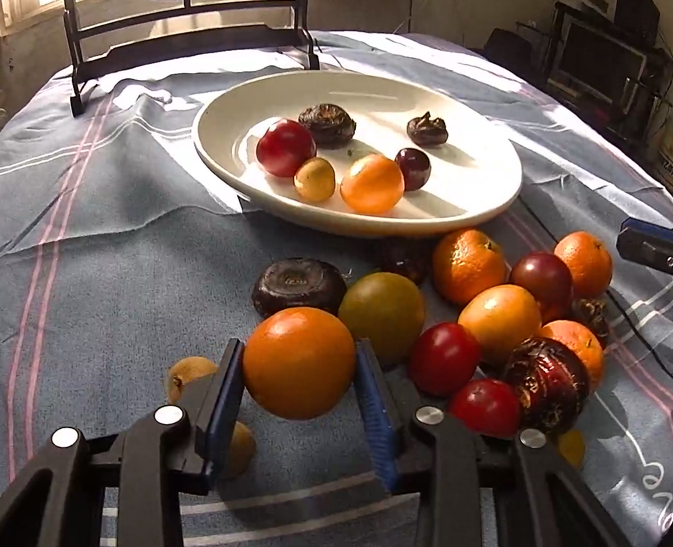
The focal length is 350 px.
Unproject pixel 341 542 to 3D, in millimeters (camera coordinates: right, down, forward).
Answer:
(5, 97, 100)

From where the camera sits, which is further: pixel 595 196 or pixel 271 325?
pixel 595 196

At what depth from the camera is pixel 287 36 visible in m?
0.453

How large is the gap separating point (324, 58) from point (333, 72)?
0.219 metres

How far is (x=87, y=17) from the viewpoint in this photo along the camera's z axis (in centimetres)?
67.6

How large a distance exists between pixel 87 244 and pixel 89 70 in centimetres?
36.9

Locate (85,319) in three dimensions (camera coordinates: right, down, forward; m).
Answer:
(-0.129, 0.025, 0.148)

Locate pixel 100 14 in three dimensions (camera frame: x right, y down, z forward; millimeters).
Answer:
(-724, -829, 693)

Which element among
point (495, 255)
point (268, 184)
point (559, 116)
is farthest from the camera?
point (559, 116)

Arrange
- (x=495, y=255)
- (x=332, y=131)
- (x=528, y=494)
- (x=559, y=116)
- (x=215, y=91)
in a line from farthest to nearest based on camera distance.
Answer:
(x=559, y=116) > (x=215, y=91) > (x=332, y=131) > (x=495, y=255) > (x=528, y=494)

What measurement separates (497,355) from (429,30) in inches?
56.83

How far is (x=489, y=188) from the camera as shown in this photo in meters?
0.239

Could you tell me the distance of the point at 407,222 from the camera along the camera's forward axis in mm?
171

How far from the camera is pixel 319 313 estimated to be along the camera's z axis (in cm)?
11.4

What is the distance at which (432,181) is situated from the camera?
25.2 cm

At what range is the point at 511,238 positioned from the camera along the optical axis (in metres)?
0.230

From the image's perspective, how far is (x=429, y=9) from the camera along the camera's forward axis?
1076 mm

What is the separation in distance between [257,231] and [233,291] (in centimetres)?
4.5

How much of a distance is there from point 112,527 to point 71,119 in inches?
17.43

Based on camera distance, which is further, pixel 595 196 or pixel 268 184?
pixel 595 196

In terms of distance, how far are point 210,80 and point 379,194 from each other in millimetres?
348

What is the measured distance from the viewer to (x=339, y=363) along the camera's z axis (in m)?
0.106

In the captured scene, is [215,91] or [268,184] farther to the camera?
[215,91]
